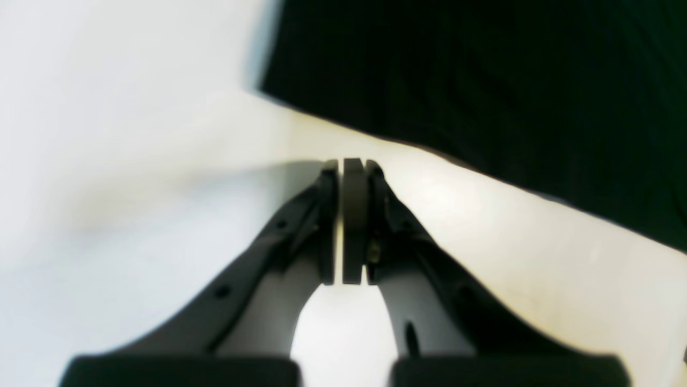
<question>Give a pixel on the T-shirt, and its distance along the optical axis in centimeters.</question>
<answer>column 483, row 80, 14.5 cm</answer>
